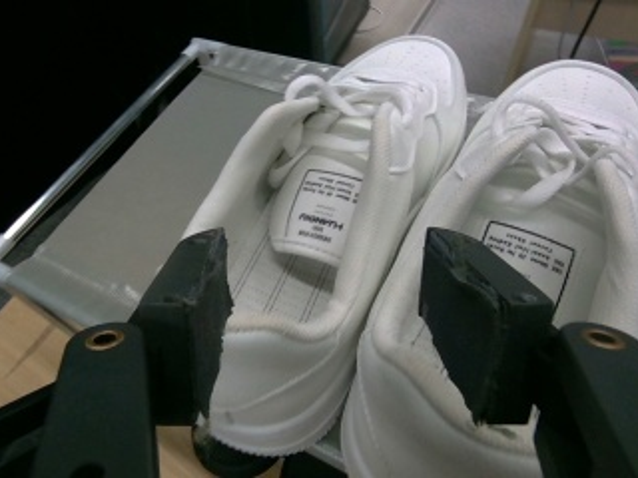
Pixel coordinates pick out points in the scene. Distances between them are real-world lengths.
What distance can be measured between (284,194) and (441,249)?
14.9 cm

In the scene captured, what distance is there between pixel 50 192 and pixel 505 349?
0.34 metres

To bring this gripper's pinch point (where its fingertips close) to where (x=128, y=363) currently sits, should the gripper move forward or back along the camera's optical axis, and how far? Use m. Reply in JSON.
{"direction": "back", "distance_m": 0.052}

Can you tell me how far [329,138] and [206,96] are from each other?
186 mm

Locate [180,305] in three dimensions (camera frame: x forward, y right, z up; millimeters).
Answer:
(69, -22, -11)

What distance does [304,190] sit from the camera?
9.03 inches

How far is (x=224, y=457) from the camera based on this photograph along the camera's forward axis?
1.124 ft

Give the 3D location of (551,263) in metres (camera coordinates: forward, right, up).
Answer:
(0.193, 0.099, -0.011)

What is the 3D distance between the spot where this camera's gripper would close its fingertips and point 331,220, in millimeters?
110

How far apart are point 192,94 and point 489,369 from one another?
1.195ft

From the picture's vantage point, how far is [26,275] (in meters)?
0.27

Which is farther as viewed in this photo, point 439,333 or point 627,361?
point 439,333

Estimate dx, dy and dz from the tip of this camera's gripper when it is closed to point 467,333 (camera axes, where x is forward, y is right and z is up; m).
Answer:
(-0.031, 0.026, -0.011)

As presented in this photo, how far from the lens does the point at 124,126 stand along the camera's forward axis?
35.2cm

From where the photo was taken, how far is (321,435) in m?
0.19

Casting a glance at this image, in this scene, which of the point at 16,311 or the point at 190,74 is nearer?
the point at 190,74

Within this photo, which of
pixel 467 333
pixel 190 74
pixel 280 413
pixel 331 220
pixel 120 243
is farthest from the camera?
pixel 190 74

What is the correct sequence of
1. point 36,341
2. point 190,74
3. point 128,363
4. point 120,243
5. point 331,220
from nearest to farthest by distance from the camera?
point 128,363
point 331,220
point 120,243
point 190,74
point 36,341

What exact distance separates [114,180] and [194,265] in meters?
0.28

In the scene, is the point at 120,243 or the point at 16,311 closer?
the point at 120,243

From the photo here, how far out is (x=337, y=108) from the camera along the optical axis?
234 millimetres

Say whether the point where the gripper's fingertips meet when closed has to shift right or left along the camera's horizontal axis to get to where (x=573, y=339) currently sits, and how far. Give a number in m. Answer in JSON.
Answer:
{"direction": "right", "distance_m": 0.038}

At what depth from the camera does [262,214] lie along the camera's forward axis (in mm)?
242

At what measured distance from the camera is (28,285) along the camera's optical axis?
0.27 metres

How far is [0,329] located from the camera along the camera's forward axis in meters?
0.46

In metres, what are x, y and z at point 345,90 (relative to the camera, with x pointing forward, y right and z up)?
(0.241, 0.014, 0.082)
